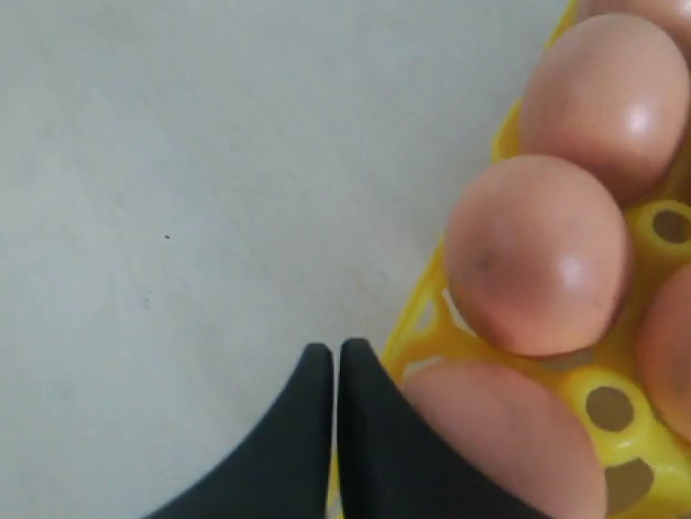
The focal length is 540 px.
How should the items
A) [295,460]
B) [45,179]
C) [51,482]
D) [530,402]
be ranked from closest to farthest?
[295,460] < [530,402] < [51,482] < [45,179]

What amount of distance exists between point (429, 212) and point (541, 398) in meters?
0.110

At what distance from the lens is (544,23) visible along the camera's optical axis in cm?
24.7

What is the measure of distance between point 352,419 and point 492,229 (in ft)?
0.178

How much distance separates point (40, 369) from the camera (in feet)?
0.665

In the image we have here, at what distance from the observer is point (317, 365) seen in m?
0.104

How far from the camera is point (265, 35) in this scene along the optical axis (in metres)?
0.262

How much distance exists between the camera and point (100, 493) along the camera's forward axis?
181 millimetres

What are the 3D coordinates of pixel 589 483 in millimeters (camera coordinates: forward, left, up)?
(103, -45, -41)

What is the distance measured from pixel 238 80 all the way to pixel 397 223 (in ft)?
0.351

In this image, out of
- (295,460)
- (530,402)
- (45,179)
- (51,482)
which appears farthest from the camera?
(45,179)

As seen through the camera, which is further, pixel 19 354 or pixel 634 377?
pixel 19 354

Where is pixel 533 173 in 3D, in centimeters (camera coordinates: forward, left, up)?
(12.4, -4.3, 2.0)

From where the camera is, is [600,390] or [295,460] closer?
[295,460]

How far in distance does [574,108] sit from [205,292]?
14.2cm

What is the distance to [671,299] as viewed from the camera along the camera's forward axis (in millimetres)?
117

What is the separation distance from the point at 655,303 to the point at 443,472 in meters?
0.075

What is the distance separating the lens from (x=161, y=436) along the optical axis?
0.187m

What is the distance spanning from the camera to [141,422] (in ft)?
0.621

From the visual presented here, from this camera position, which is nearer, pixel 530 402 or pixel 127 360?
pixel 530 402

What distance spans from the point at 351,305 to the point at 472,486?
0.428 ft

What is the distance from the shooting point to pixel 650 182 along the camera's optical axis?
0.440 ft

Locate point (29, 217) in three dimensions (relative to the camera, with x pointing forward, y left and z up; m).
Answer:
(0.232, 0.135, 0.018)
